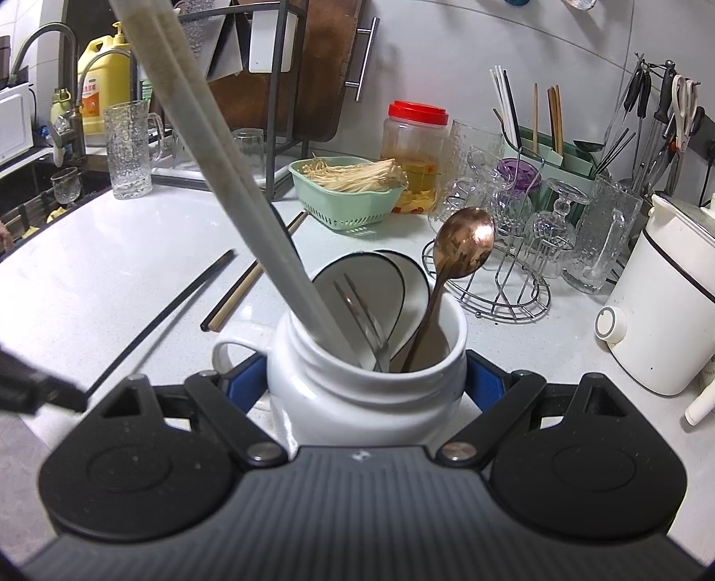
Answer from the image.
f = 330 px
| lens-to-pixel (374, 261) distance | 0.12 metres |
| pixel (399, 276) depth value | 0.12 metres |
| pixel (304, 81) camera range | 0.46 metres |
